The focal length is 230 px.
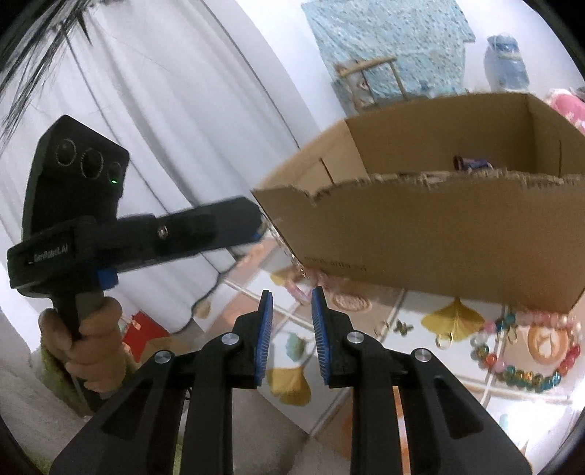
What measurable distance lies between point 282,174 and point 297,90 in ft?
4.995

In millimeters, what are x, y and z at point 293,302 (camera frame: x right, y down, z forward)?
(3, 66, 236)

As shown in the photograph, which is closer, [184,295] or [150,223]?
[150,223]

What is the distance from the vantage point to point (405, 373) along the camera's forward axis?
63mm

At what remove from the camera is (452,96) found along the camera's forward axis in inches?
7.21

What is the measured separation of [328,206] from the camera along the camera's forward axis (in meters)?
0.159

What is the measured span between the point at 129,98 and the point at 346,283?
145.2 centimetres

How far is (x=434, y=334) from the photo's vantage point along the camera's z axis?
0.431 feet

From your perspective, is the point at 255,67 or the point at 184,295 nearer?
the point at 184,295

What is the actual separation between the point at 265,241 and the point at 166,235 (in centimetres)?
29.0

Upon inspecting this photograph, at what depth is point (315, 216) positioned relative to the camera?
178mm

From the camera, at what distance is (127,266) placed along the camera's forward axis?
73 mm

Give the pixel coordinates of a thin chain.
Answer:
(293,256)

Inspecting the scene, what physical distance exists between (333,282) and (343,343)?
0.155m

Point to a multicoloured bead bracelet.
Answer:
[527,369]

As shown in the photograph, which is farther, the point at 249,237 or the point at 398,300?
the point at 398,300

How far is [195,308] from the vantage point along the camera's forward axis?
4.080 ft

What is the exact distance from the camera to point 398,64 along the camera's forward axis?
119.8cm

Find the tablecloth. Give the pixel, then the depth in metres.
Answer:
(332, 407), 0.129 metres

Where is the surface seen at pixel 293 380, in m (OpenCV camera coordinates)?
(0.003, 0.116, 0.162)
